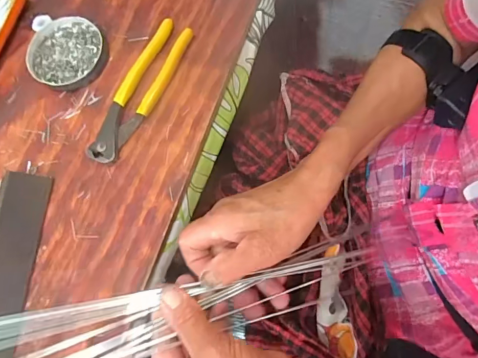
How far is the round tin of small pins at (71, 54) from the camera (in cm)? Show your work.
Edge pixels: (26, 53), (106, 53)
Real size across the line of sight ~ 8.8 cm
Apparent size = 106 - 26 = 80 px
Focal length ~ 390 px
Depth = focal length * real size / apparent size = 390 * 8.8 / 80 = 42.9 cm
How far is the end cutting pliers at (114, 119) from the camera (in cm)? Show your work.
Edge pixels: (173, 25), (94, 161)
Real size across the line of sight ~ 16.4 cm
Apparent size = sqrt((173 - 94)**2 + (161 - 25)**2) = 157 px
Depth = focal length * real size / apparent size = 390 * 16.4 / 157 = 40.7 cm
